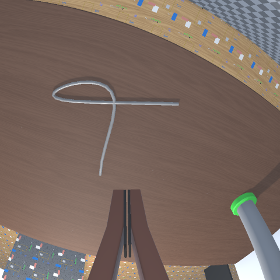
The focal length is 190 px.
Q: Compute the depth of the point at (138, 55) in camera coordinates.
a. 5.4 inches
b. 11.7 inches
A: b
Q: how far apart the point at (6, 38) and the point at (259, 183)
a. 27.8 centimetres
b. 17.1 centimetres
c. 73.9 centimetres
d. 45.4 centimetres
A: c
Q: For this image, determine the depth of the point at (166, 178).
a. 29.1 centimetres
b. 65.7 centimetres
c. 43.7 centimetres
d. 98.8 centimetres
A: c
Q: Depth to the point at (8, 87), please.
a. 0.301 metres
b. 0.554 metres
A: a
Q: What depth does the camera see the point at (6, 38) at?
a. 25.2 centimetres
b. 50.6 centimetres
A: a
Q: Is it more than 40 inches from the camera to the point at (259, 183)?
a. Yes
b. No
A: b
